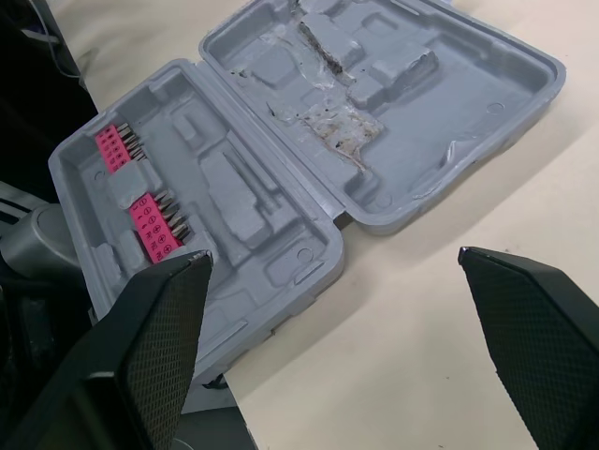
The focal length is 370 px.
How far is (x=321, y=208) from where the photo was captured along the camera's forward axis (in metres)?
0.175

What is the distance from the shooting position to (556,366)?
0.215 ft

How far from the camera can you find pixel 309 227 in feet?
0.581

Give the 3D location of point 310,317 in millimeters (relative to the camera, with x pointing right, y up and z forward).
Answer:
(2, -42, 170)

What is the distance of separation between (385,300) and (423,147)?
7.8cm

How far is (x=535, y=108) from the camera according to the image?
16.3 cm

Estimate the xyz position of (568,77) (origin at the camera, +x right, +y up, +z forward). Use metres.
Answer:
(0.132, 0.075, 0.187)

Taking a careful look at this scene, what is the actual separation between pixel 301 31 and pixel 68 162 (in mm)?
184

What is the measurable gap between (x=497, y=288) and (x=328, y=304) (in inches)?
3.76

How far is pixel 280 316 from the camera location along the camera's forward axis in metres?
0.159

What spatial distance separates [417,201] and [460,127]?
0.169ft

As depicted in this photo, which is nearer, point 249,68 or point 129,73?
point 249,68

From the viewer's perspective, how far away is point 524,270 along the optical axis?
7.4 cm

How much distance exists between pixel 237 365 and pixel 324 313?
4.6 cm

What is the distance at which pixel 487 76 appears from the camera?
192 mm

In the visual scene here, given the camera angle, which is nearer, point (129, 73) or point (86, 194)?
point (86, 194)

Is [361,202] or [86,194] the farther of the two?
[86,194]

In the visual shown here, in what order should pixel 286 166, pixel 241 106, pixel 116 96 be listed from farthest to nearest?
pixel 116 96 > pixel 241 106 > pixel 286 166

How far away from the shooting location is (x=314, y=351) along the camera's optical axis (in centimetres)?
16.2

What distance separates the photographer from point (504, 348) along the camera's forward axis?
0.268 feet

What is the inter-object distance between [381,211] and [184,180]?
0.121m

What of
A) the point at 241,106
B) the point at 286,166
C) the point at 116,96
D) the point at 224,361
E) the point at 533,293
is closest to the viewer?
the point at 533,293

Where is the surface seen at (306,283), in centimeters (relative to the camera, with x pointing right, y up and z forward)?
(0.0, -2.4, 15.7)
